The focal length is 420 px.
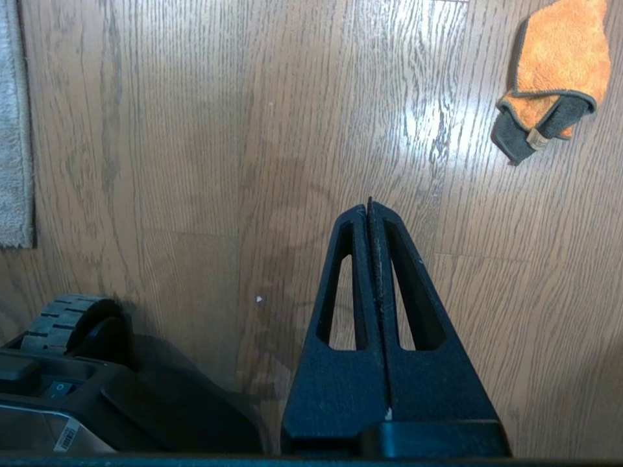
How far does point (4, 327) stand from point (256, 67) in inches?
20.05

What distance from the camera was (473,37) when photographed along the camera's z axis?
45.7cm

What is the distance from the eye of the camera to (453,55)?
1.520 ft

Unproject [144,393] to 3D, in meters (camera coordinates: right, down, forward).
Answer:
(-0.157, 0.150, 0.395)

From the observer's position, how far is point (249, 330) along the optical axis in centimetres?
56.7

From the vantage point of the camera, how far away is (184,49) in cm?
49.1

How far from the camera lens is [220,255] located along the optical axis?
1.791 ft

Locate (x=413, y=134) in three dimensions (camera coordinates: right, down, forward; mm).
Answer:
(119, -117, 487)

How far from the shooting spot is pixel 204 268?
55.3cm

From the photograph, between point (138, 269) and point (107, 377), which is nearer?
point (107, 377)

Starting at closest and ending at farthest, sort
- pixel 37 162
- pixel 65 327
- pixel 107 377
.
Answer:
pixel 107 377, pixel 65 327, pixel 37 162

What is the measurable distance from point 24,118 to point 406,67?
0.47 m

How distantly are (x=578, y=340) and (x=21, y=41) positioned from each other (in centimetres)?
79.0

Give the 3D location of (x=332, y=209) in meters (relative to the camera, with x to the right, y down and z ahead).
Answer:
(0.025, -0.030, 0.517)

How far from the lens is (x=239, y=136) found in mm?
508

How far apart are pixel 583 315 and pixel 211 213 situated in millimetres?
499

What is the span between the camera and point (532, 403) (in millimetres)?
554

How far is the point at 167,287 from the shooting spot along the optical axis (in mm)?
565

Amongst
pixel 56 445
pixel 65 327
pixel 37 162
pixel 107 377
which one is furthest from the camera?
pixel 37 162

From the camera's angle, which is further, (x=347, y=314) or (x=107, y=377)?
(x=347, y=314)

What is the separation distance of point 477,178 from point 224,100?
1.041ft

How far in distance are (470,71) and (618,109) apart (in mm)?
182
